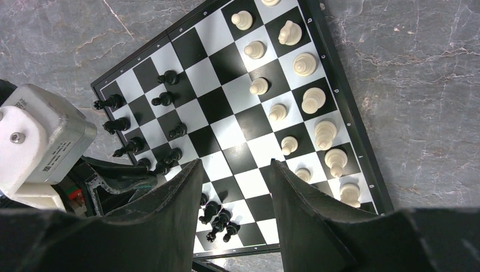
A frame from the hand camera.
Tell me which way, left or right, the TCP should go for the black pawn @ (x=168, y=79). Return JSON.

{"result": "left"}

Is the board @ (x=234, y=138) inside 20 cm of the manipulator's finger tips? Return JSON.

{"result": true}

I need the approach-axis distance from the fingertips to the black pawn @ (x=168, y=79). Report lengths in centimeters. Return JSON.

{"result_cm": 13.3}

